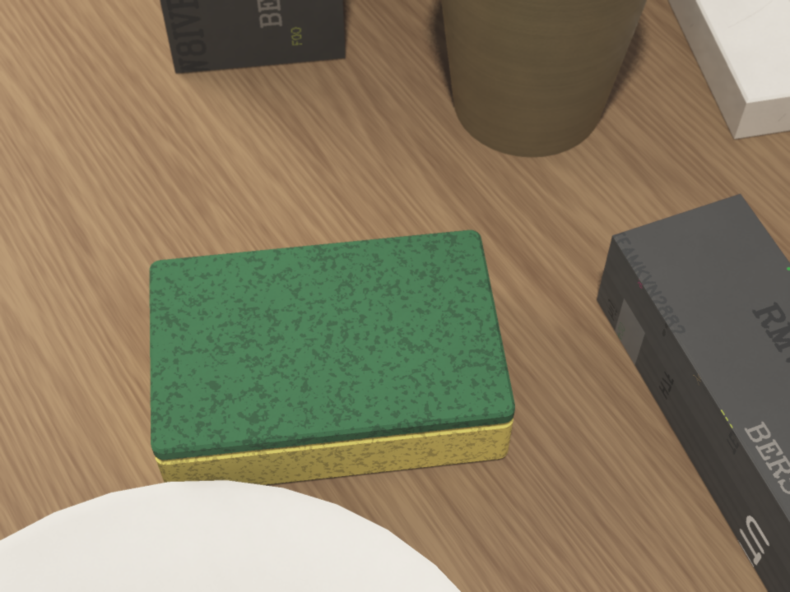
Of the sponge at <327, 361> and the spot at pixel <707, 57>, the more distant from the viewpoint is the spot at pixel <707, 57>.
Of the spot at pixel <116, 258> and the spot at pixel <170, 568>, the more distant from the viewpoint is the spot at pixel <116, 258>.
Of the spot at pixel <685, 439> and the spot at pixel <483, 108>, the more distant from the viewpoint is the spot at pixel <483, 108>.
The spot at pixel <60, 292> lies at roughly 41.1 cm from the camera.
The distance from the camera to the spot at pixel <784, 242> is 42.3 cm.
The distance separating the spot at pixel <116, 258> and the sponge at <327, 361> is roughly 10.2 cm.
